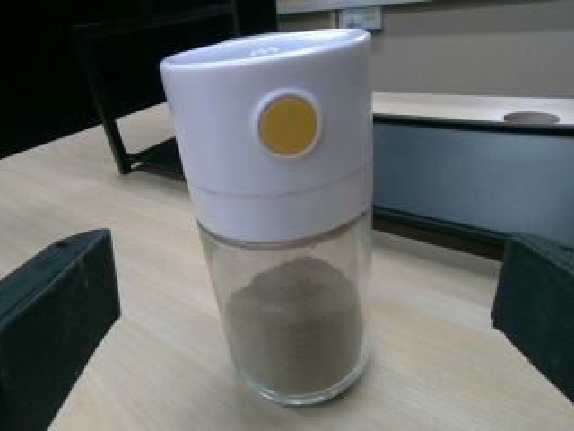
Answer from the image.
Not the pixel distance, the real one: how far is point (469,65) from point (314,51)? 1.678 m
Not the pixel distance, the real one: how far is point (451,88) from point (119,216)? 1.599 m
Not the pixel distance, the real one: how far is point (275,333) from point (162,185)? 0.258 m
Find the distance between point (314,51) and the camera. 0.092 m
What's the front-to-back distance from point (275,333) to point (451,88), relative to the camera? 1.468 m
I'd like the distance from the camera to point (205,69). 0.091 m
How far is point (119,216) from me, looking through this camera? 0.311 m
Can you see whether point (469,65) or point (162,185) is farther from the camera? Point (469,65)
